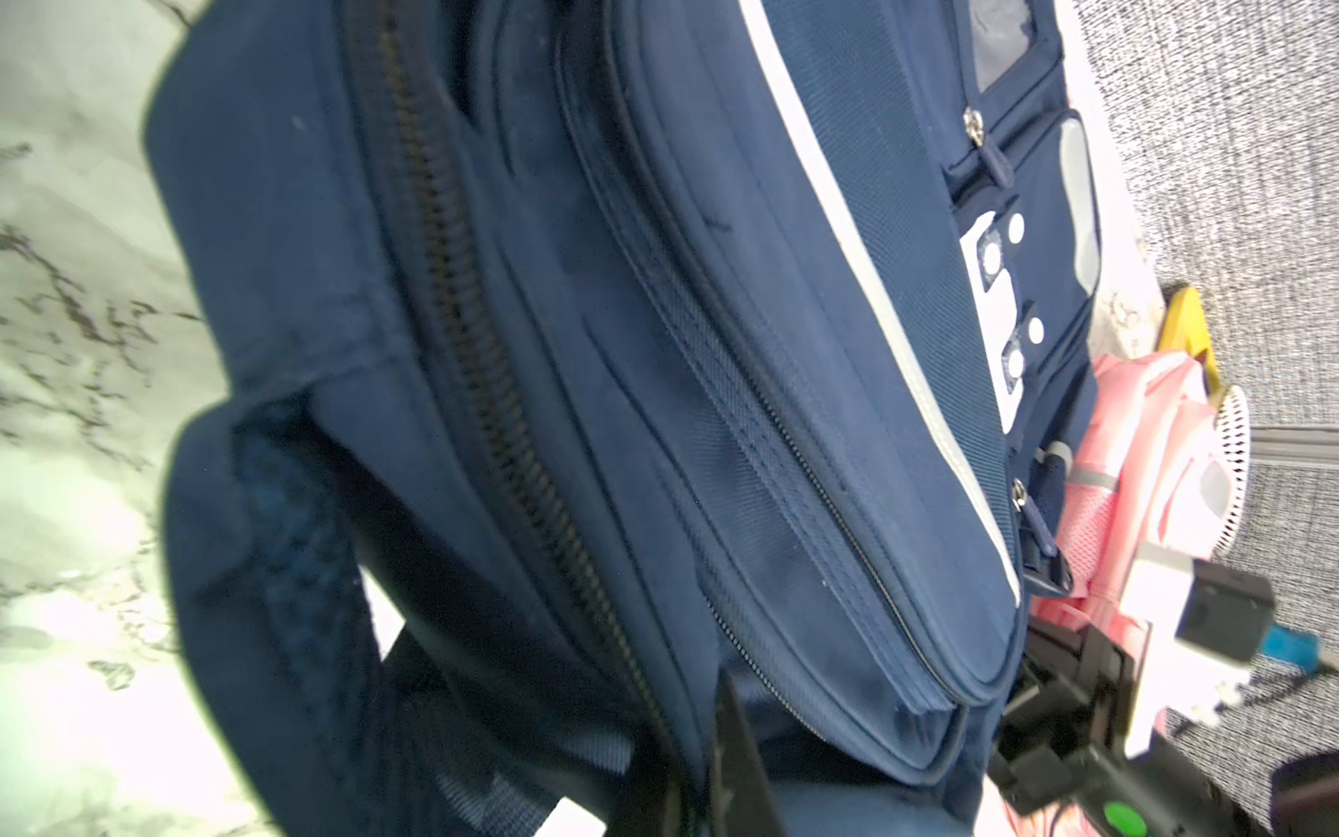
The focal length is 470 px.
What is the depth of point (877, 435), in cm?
11.7
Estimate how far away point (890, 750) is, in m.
0.12
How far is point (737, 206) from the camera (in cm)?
8.6
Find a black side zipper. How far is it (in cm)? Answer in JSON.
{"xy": [429, 190], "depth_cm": 5.8}
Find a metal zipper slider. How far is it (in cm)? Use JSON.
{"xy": [997, 164], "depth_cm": 22.4}
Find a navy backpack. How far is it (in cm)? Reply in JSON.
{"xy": [644, 280], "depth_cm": 8.2}
